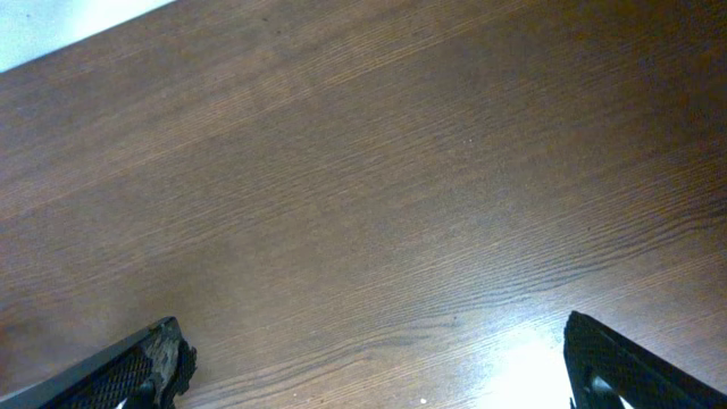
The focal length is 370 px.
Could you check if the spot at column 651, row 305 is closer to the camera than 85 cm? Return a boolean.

True

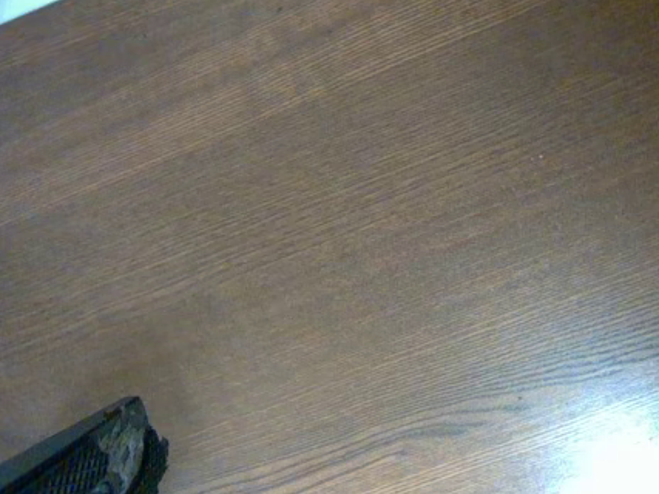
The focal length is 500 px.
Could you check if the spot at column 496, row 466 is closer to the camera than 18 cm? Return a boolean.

False

